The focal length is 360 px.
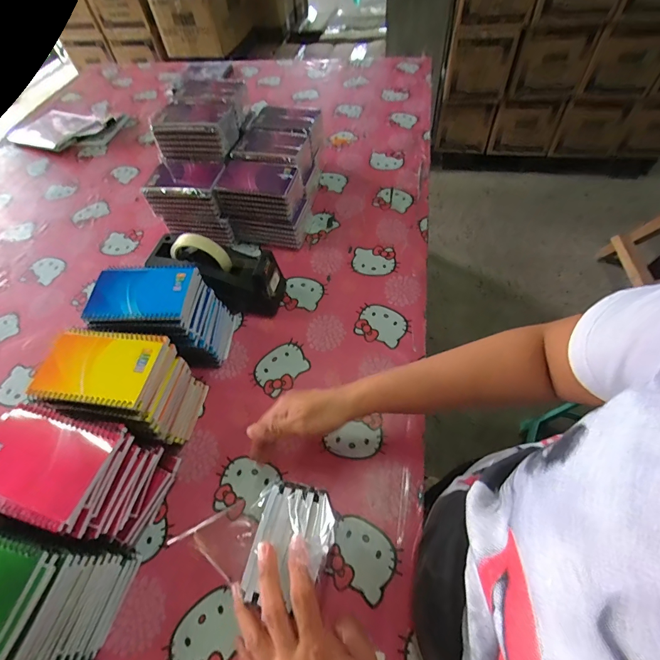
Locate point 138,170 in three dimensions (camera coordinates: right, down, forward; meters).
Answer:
(-0.470, -0.393, 0.884)

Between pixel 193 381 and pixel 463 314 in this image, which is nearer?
pixel 193 381

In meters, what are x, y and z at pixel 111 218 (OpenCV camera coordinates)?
(-0.477, -0.244, 0.783)

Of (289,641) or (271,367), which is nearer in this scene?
(289,641)

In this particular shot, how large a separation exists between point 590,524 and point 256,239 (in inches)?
25.23

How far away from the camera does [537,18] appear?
5.128 ft

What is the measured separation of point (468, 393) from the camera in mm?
362

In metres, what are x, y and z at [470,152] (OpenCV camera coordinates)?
(0.821, -1.033, 2.094)

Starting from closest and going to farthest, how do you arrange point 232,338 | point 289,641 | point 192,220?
point 289,641 → point 232,338 → point 192,220

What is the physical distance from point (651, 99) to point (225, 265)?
7.959 ft

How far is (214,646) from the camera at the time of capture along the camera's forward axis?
372 millimetres

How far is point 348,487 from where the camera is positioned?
0.449 metres

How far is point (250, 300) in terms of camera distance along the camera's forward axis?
1.904 feet

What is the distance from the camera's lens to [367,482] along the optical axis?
0.451 metres

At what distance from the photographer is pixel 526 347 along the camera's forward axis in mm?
347

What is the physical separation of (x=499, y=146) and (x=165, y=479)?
229.1 centimetres

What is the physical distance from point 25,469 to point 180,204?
1.548 ft

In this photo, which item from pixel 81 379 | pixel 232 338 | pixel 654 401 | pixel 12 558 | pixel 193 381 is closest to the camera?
pixel 654 401

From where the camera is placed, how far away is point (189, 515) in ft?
1.449

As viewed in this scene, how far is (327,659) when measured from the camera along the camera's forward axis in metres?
0.257

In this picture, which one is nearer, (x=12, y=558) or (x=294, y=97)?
(x=12, y=558)

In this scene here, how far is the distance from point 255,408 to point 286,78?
1.080 metres

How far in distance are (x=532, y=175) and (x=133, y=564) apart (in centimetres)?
237.7
